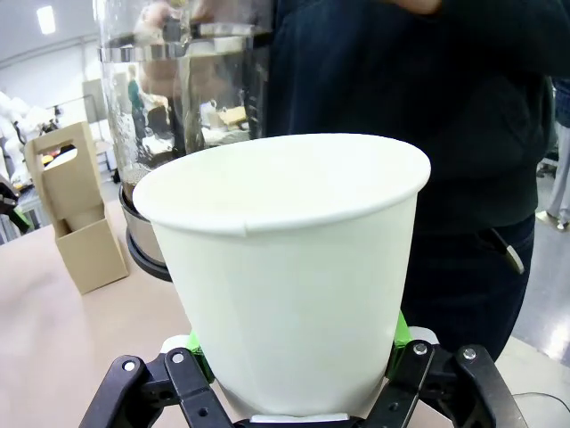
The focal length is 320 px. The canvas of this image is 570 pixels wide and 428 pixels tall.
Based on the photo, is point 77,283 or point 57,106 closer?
point 77,283

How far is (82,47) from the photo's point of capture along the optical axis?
446.8 cm

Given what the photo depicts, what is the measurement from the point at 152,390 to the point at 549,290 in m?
2.034

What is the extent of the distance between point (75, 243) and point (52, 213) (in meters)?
0.088

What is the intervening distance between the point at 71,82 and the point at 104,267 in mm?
6083

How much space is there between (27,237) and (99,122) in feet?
18.704

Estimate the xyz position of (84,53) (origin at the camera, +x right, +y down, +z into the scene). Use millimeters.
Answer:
(-3655, -3057, 4534)

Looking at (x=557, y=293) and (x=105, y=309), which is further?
(x=557, y=293)

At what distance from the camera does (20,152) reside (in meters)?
2.025

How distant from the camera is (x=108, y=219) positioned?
399 millimetres

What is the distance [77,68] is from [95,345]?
626.2 cm

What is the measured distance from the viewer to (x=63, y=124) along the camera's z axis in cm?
472.9

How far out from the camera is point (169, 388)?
3.44 inches

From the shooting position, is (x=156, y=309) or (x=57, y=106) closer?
(x=156, y=309)

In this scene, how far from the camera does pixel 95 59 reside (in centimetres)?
471.6

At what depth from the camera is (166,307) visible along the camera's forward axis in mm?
359

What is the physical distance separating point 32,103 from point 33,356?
614.3 centimetres

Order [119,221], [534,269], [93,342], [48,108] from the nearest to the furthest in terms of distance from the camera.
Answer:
[93,342] < [119,221] < [534,269] < [48,108]

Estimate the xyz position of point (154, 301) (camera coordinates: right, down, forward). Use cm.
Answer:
(-16.0, 9.8, 37.0)

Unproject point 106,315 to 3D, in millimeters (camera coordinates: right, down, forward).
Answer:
(-222, 116, 350)

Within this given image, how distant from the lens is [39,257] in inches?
20.15

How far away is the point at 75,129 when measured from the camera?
1.342ft

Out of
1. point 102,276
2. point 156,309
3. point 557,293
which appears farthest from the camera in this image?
point 557,293
